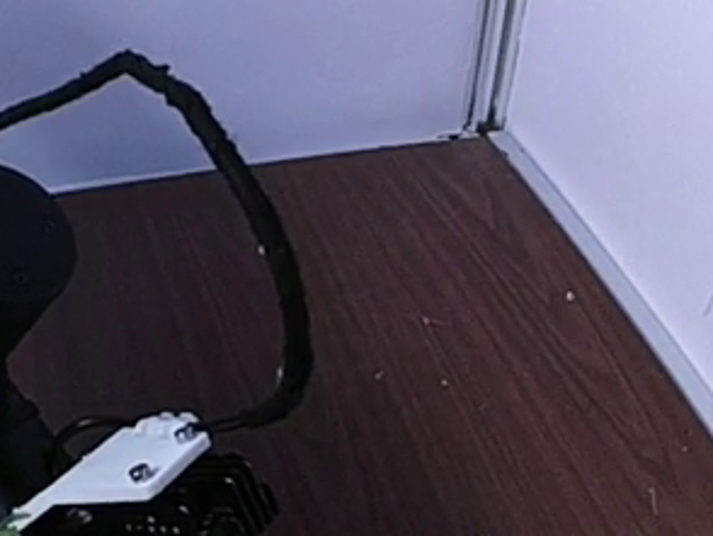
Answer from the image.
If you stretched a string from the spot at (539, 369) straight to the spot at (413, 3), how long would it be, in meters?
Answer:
My estimate is 0.336 meters.
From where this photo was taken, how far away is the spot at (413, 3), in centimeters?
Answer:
The camera is 67.3 centimeters from the spot at (413, 3).
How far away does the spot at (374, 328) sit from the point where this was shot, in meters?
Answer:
Looks like 0.524 meters.
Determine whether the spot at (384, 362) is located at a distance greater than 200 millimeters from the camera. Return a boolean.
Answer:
True
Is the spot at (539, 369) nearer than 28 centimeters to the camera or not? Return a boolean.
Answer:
False
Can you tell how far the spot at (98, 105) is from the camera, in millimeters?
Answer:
The depth is 620 millimeters.
